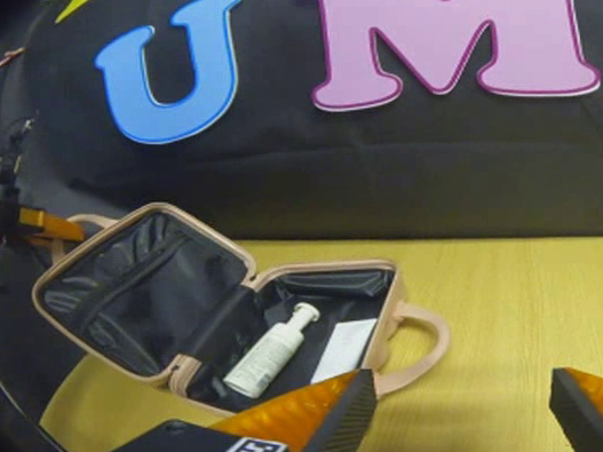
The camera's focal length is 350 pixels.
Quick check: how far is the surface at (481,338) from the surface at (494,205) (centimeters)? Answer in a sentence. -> It's about 23.8 centimeters.
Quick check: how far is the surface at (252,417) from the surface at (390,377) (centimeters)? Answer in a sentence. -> It's about 27.3 centimeters.
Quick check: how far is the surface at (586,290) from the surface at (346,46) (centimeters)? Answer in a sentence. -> It's about 49.2 centimeters.
